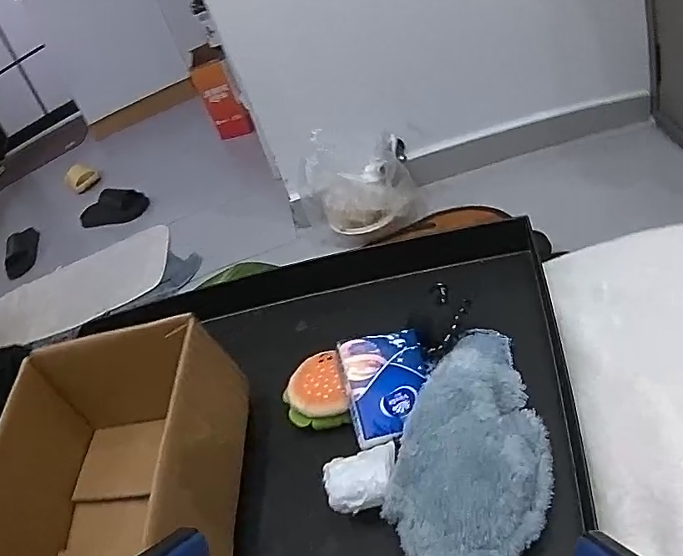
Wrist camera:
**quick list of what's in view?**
An open cardboard box, a plush burger, a tissue pack, a crumpled white wad, a fluffy item, a plastic bag, some slippers and a tall box by the wall.

**Along the viewing direction, how far away is the white wad located at 359,483? Round it.**
34 cm

**Depth order question: does the surface at 68,291 come after the surface at 387,141 going away from the camera? (yes/no)**
yes

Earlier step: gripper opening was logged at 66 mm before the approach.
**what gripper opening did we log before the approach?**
66 mm

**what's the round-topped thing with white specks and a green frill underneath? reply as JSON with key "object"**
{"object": "plush burger"}

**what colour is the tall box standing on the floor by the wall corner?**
orange-red

**Where along the depth axis is the plush burger located at 319,387, counting from the camera? Round it.**
40 cm

**What depth does the camera see the empty open cardboard box located at 114,453 at? Round it.**
45 cm

